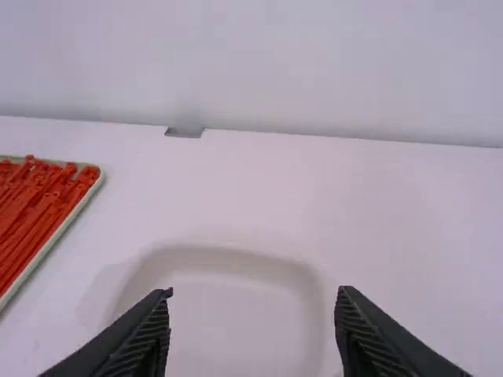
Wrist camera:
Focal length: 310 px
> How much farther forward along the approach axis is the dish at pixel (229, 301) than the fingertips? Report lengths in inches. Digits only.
6.2
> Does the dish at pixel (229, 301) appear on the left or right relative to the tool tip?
left
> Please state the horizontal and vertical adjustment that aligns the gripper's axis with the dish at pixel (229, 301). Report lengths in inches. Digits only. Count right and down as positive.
[-1.0, 6.2]
